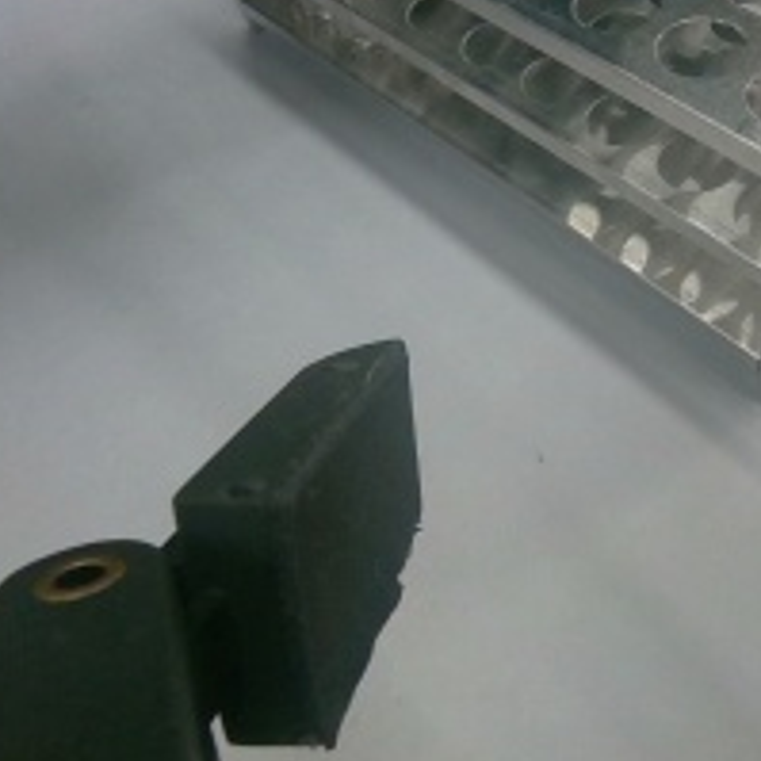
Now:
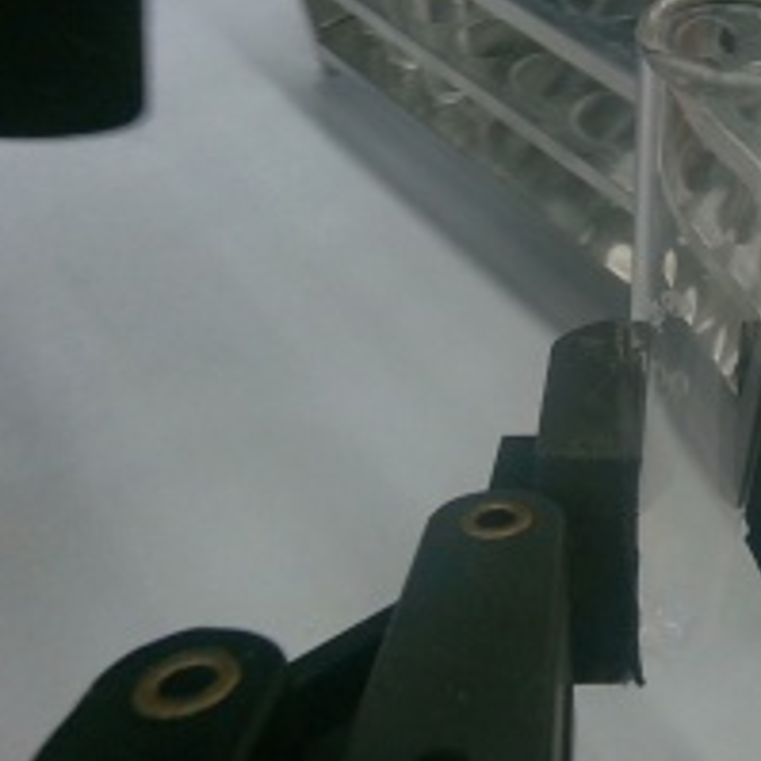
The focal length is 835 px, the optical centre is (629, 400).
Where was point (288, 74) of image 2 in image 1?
[218, 35]
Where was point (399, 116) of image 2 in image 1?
[323, 65]
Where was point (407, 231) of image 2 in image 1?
[334, 169]
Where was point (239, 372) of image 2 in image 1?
[189, 304]
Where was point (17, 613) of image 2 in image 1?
[11, 518]
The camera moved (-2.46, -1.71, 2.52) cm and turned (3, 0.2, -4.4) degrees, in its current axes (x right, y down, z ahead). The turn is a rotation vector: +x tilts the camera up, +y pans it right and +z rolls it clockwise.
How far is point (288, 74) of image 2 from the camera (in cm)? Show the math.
In image 1: (218, 35)
Lens distortion: small
Corrected for the turn = (218, 35) rotated by (-3, -0.2, 4.4) degrees = (250, 56)
Disparity in x = 250 − 288 = -38 px
Pixels from centre = 250 − 629 = -379 px
Depth = (focal length × move right − pixels from centre × move ahead) ÷ disparity = (835 × (-2.46) − (-379) × 2.52) ÷ (-38) = (-2054.1 − (-955.08)) ÷ (-38) = -1099.02 ÷ (-38) = 28.9 cm
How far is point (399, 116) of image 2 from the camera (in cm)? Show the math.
In image 1: (323, 65)
Lens distortion: small
Corrected for the turn = (323, 65) rotated by (-3, -0.2, 4.4) degrees = (350, 92)
Disparity in x = 350 − 399 = -49 px
Pixels from centre = 350 − 629 = -279 px
Depth = (focal length × move right − pixels from centre × move ahead) ÷ disparity = (835 × (-2.46) − (-279) × 2.52) ÷ (-49) = (-2054.1 − (-703.08)) ÷ (-49) = -1351.02 ÷ (-49) = 27.6 cm
